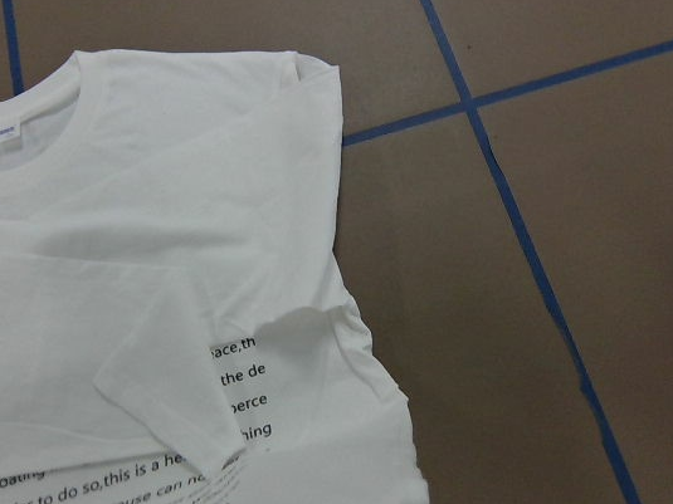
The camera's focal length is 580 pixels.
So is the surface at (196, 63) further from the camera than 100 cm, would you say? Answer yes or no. no
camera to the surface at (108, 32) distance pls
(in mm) Looks like 566 mm.
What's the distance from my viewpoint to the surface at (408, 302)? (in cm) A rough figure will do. About 47 cm.
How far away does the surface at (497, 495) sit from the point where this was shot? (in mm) It's about 419 mm away.
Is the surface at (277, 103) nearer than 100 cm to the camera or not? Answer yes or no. yes
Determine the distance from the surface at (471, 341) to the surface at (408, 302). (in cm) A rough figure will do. Estimated: 6 cm.
